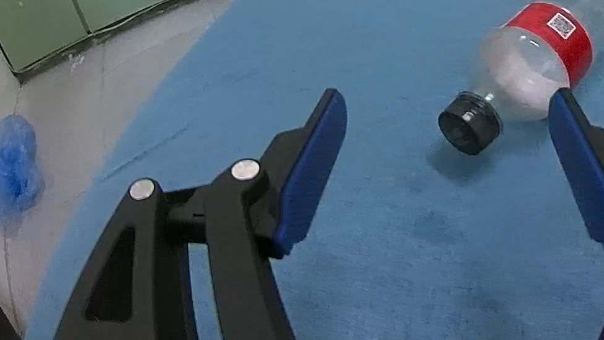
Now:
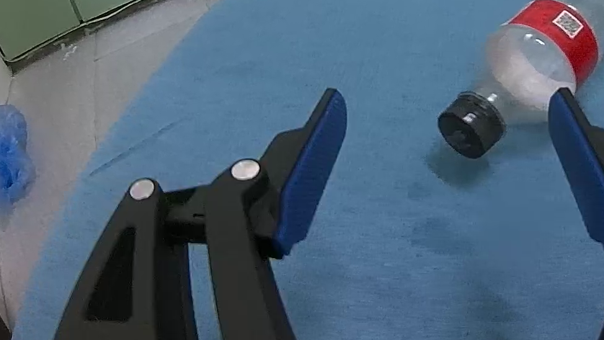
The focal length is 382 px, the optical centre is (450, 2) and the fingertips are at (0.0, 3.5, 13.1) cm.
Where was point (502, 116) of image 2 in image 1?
[499, 114]
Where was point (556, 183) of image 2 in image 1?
[552, 178]
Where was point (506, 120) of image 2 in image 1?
[503, 118]
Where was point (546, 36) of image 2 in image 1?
[540, 38]
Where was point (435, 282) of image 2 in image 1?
[435, 272]
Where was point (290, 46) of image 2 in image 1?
[293, 53]
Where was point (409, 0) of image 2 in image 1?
[408, 7]
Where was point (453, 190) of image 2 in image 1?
[452, 184]
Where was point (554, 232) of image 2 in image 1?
[550, 224]
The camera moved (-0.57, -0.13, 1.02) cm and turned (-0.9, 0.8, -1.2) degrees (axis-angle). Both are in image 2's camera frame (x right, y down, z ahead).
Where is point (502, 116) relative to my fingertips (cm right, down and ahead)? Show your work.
Same point in image 1: (499, 114)
Lens distortion: too large to triangulate
Depth by eye ≈ 17.9 cm
Right of the camera ≈ 2.5 cm
Down from the camera ≈ 5.6 cm
Offset = (right, down, depth) - fingertips = (2.5, 5.6, 17.9) - (0.0, 3.5, 13.1) = (2.5, 2.1, 4.8) cm
Between the fingers? no
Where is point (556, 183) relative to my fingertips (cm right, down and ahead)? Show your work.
Same point in image 1: (552, 178)
Lens distortion: too large to triangulate
Depth by eye ≈ 17.8 cm
Right of the camera ≈ 5.5 cm
Down from the camera ≈ 9.5 cm
Offset = (right, down, depth) - fingertips = (5.5, 9.5, 17.8) - (0.0, 3.5, 13.1) = (5.5, 6.0, 4.7) cm
Between the fingers? no
